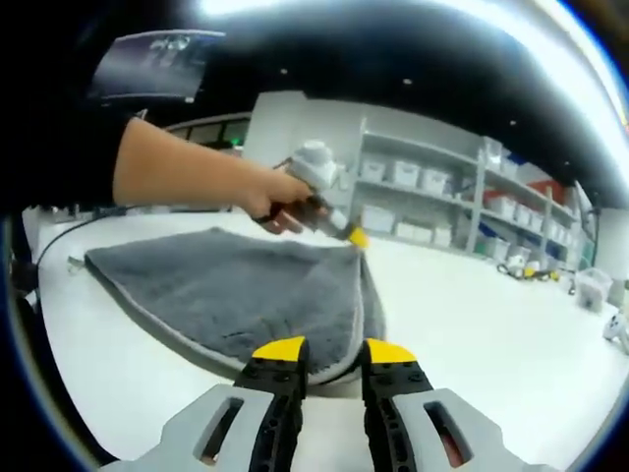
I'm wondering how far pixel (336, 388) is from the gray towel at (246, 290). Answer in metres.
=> 0.142
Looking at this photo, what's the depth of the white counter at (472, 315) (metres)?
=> 0.224
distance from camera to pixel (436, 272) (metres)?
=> 0.459
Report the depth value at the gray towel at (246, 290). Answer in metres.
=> 0.204
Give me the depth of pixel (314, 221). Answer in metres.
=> 0.334
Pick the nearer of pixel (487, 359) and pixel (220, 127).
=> pixel (487, 359)
